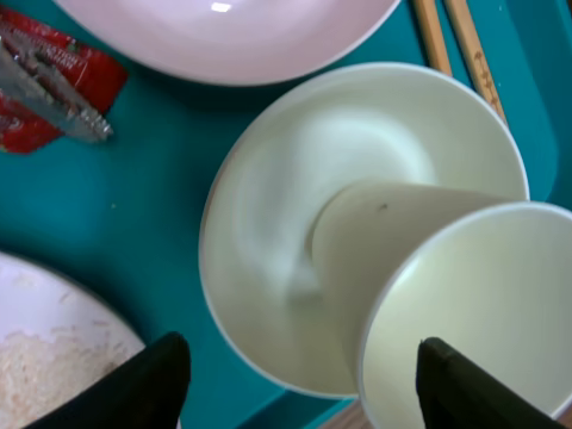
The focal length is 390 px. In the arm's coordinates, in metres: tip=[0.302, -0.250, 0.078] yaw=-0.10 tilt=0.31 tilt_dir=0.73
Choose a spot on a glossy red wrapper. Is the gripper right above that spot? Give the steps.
Glossy red wrapper: at (16, 130)
Going straight down, the gripper lands at: (267, 260)
Gap right in the picture ≈ -0.086 m
Gap up in the picture ≈ 0.053 m
Picture right, in the arm's axes = (cos(yaw), sin(yaw)) = (cos(-0.10), sin(-0.10)) = (0.995, -0.100)
Picture up, in the arm's axes = (-sin(yaw), cos(yaw)) = (0.100, 0.995)
Move = gap right * picture right + gap up * picture up = -0.086 * (0.995, -0.100) + 0.053 * (0.100, 0.995) = (-0.080, 0.061) m
Goal = tip + move = (0.302, -0.250) + (-0.080, 0.061) = (0.222, -0.189) m
Length of the move = sqrt((-0.080)^2 + 0.061^2) = 0.101 m
Lined up (within 0.02 m)? 0.101 >= 0.02, so no
